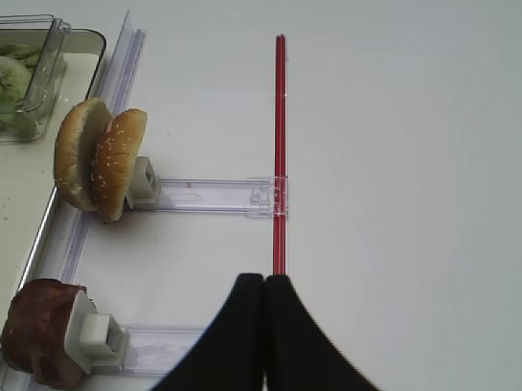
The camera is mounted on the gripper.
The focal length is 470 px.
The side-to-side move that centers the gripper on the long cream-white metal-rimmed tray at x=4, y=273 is 20.0 cm left.
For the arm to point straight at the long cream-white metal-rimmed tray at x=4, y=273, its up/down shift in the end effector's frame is 12.6 cm down.
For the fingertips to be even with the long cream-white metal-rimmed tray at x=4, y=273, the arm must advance 21.6 cm.
